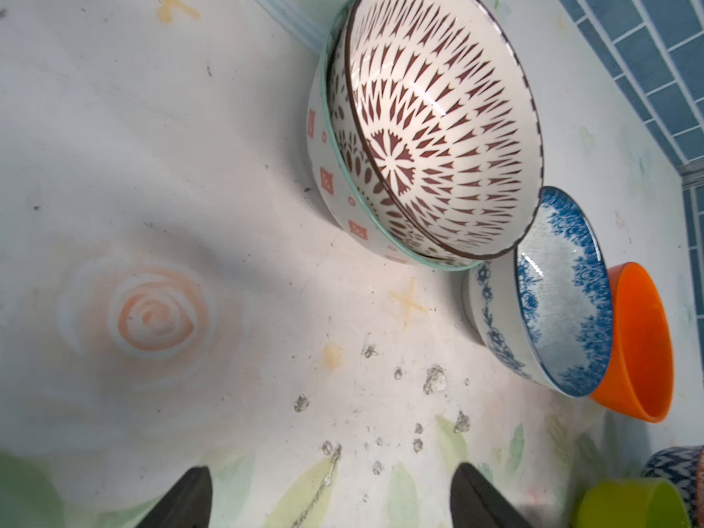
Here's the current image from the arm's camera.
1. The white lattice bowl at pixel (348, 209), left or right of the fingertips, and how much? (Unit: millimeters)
7mm right.
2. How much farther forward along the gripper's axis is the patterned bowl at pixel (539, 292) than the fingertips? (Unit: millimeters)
~148mm.
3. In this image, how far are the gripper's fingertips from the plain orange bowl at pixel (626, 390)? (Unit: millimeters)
~233mm.
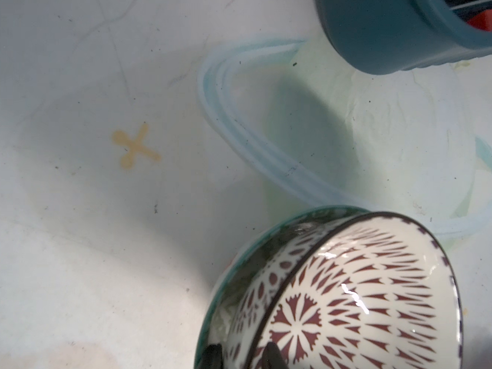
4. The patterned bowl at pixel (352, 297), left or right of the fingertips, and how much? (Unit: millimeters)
60mm right.
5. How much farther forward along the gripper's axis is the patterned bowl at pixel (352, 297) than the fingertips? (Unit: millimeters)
~38mm.
